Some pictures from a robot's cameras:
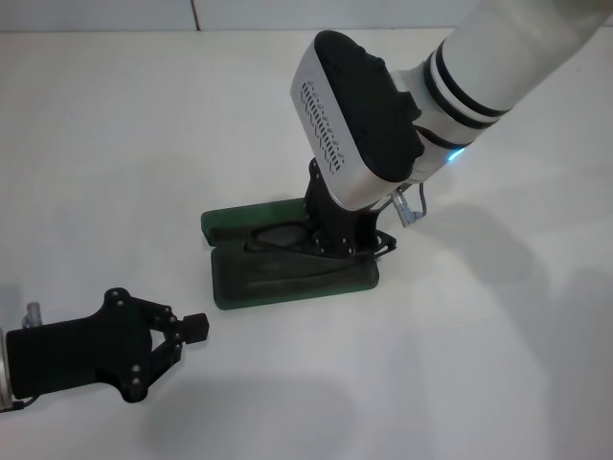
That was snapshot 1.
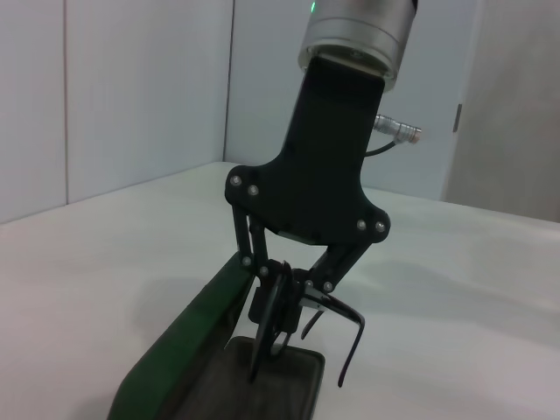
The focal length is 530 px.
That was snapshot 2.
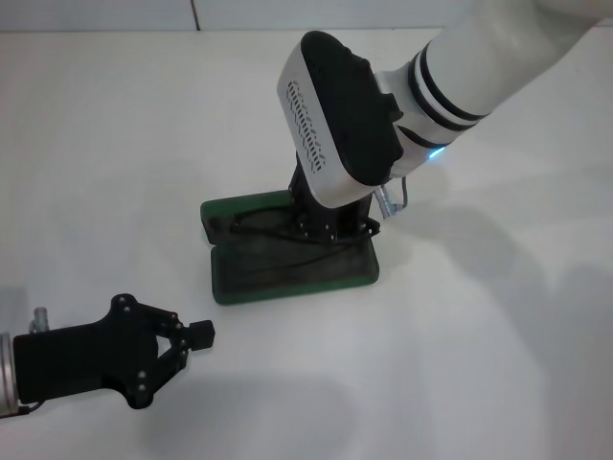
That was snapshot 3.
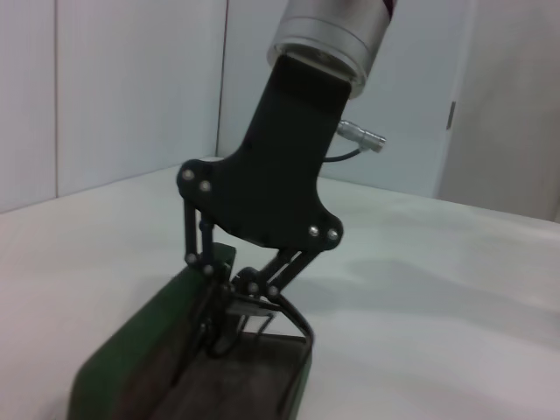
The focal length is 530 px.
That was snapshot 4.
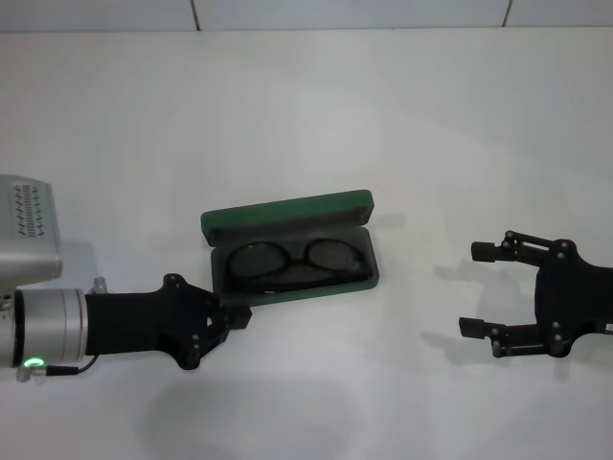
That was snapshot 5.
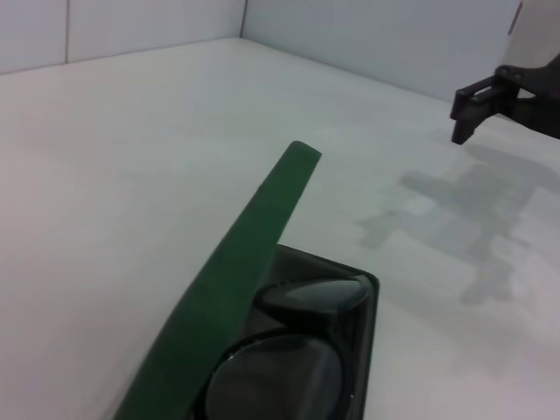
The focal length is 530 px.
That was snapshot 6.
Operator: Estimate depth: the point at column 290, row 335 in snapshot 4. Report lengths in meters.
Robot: 0.394 meters
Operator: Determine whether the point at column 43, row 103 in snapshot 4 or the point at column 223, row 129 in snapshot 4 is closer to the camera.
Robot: the point at column 43, row 103 in snapshot 4
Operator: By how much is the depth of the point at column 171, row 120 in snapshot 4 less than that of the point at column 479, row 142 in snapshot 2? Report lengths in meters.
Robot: 1.061 meters
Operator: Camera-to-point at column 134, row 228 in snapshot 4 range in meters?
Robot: 0.569 meters
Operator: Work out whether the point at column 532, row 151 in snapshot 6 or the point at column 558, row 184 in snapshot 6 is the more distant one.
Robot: the point at column 532, row 151 in snapshot 6
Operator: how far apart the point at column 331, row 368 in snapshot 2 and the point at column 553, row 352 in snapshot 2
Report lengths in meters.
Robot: 0.185 meters
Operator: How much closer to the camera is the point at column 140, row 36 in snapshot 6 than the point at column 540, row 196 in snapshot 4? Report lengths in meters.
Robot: 1.237 meters
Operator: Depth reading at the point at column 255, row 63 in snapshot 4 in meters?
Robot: 0.918 meters
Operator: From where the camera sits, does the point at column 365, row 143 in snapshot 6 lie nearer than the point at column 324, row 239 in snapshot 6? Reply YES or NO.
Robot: NO
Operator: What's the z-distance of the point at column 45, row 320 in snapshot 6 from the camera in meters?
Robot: 0.235 meters
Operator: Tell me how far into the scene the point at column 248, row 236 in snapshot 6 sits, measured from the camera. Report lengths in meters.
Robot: 0.182 meters
